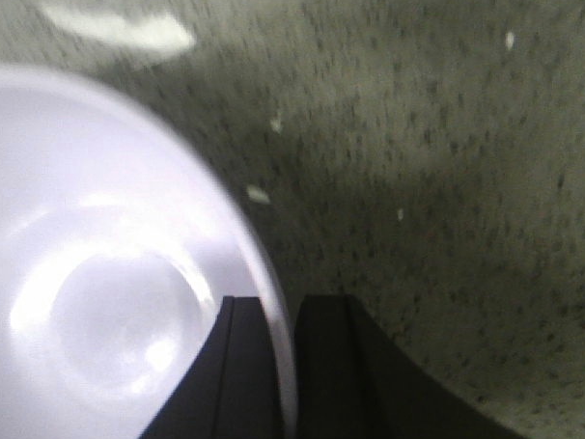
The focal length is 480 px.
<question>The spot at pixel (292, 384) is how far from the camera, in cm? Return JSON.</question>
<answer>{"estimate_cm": 9}</answer>
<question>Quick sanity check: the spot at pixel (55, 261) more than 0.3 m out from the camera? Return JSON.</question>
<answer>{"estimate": false}</answer>
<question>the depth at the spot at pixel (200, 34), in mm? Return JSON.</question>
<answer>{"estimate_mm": 151}</answer>
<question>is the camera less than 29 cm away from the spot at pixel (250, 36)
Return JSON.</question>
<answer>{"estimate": true}</answer>
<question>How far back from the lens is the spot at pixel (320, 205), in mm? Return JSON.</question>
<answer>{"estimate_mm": 148}</answer>
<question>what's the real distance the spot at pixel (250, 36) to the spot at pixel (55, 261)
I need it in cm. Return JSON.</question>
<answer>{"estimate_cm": 10}</answer>
